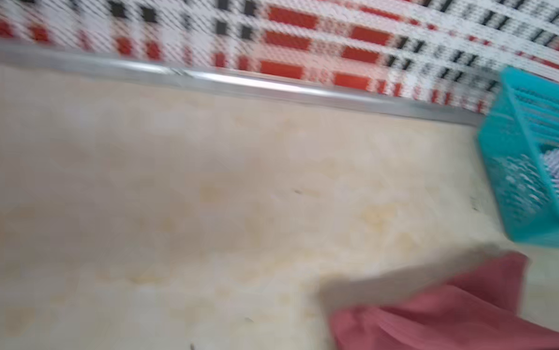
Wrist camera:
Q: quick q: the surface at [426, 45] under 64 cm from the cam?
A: Yes.
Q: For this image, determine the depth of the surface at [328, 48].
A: 45.3 cm.
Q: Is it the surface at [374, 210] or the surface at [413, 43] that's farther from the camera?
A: The surface at [413, 43].
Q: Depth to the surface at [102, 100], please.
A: 38.0 cm.
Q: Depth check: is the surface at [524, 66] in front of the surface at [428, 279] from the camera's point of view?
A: No.
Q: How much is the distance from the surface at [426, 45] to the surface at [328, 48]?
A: 15.1 cm.
